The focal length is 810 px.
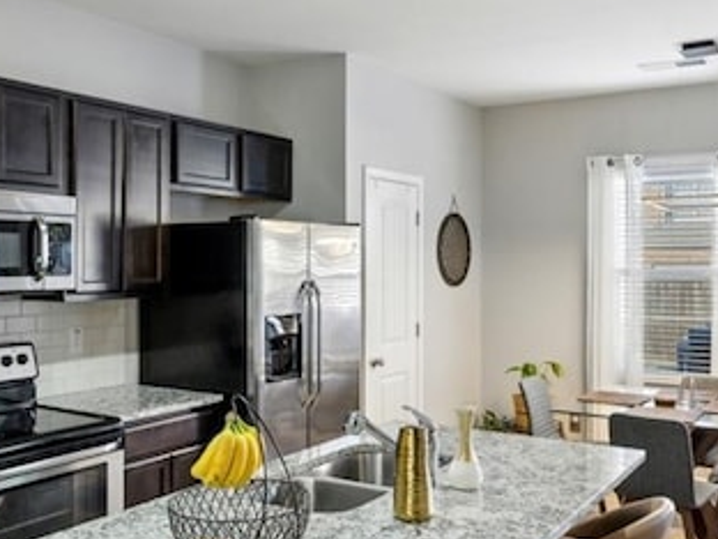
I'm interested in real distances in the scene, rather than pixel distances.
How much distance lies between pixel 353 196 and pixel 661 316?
2432 mm

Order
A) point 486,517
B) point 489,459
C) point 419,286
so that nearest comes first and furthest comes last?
1. point 486,517
2. point 489,459
3. point 419,286

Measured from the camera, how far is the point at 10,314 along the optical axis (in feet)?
12.5

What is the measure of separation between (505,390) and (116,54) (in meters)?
3.69

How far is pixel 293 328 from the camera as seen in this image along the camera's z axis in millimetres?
4120

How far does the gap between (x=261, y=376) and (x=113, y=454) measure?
0.79 meters

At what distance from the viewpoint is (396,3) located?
387 centimetres

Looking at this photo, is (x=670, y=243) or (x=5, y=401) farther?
(x=670, y=243)

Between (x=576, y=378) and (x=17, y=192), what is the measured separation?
13.4 feet

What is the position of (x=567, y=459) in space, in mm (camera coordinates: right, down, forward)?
(677, 615, 2585)

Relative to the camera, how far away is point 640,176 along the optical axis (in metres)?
5.70

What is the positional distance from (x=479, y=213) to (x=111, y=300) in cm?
313

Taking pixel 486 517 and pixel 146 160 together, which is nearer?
pixel 486 517

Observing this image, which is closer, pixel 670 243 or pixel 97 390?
pixel 97 390

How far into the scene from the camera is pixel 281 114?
5004 millimetres

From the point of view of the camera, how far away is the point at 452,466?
2265 millimetres

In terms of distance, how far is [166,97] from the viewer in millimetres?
4597

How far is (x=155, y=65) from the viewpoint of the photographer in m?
4.53

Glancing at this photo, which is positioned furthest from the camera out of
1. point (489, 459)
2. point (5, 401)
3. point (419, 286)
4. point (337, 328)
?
point (419, 286)

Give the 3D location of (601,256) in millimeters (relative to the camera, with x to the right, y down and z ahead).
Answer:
(1757, -90, 5769)

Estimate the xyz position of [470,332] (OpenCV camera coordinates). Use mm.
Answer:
(868, 489, 6214)

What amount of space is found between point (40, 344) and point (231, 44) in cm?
193

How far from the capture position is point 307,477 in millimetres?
2374
